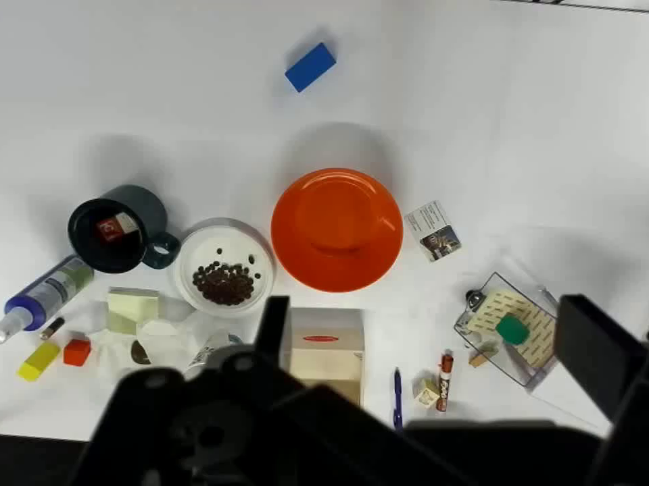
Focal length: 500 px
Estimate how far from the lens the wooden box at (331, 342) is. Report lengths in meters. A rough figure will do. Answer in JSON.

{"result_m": 0.73}

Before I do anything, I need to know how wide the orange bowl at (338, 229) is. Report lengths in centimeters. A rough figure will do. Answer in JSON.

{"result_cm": 18}

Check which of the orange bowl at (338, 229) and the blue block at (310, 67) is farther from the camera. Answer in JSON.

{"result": "orange bowl"}

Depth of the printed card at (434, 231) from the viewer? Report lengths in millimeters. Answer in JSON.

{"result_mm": 696}

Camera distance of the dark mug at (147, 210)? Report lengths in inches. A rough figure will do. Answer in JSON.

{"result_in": 26}

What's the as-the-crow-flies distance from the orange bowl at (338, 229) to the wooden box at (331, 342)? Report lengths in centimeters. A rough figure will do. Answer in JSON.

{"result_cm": 17}

